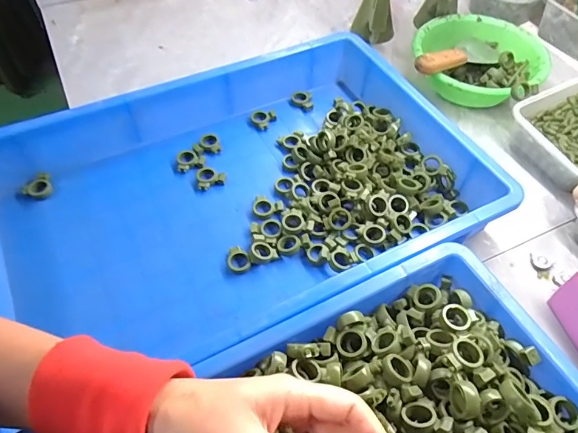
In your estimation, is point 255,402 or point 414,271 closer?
point 255,402

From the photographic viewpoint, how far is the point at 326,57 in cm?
66.2

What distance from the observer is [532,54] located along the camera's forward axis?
67.7 cm

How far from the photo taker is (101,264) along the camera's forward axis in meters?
0.512

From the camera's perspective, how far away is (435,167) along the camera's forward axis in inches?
21.77

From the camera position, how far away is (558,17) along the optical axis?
752mm

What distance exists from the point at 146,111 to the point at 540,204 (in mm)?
540

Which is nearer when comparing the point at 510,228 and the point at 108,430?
the point at 108,430

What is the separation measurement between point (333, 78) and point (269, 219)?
11.32 inches

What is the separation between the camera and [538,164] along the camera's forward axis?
1.940 feet

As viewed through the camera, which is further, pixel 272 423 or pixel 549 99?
pixel 549 99

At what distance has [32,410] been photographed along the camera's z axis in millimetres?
277

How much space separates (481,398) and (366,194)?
10.36 inches

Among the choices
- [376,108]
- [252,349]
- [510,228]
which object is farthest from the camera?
[376,108]

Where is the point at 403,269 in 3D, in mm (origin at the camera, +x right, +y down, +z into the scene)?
(112, 52, 417)

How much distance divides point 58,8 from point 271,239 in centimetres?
69.3

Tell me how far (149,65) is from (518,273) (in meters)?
0.649

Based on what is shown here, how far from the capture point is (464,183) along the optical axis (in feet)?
1.760

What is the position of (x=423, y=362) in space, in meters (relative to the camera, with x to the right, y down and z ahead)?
(0.111, 0.120, 0.349)

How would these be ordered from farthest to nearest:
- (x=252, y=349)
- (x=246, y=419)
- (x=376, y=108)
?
(x=376, y=108) → (x=252, y=349) → (x=246, y=419)

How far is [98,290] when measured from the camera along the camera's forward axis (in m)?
0.492

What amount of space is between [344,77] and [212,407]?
57.0cm

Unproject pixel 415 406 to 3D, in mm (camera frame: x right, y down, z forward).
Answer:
(100, 150, 333)
